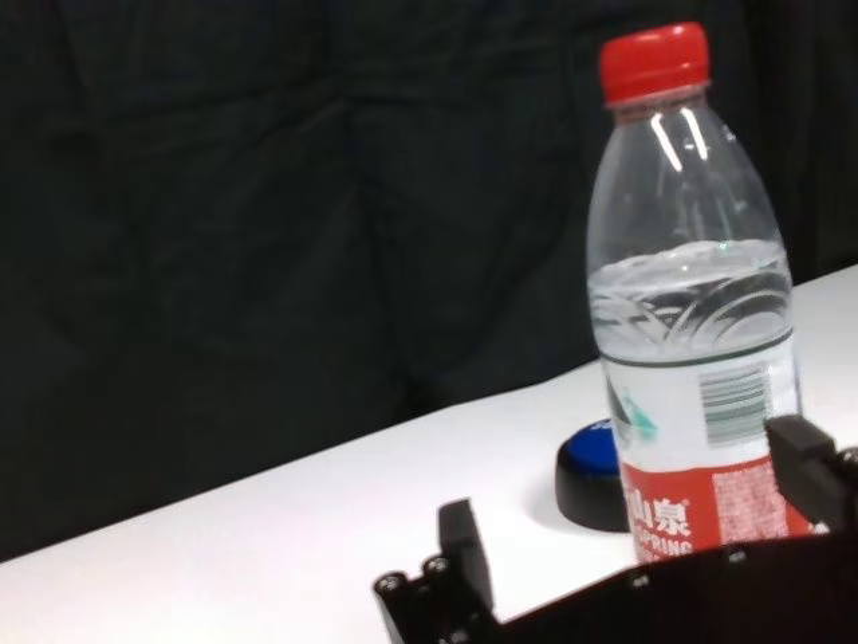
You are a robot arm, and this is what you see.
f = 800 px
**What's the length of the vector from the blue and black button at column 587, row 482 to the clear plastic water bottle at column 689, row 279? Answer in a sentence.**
It comes to 190 mm.

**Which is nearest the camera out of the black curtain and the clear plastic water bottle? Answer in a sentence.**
Pretty sure it's the clear plastic water bottle.

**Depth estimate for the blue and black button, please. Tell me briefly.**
About 410 mm.

